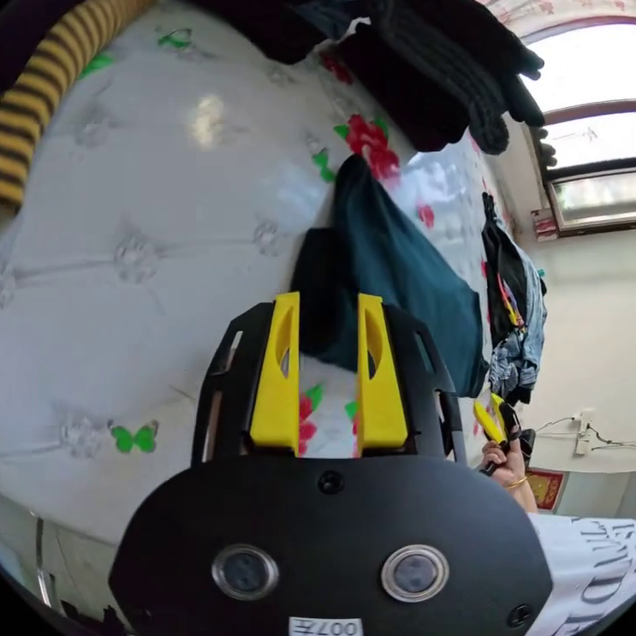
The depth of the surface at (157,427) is 15.6 cm.
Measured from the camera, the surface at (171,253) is 16.7 cm away.
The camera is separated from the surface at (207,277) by 18.6 cm.
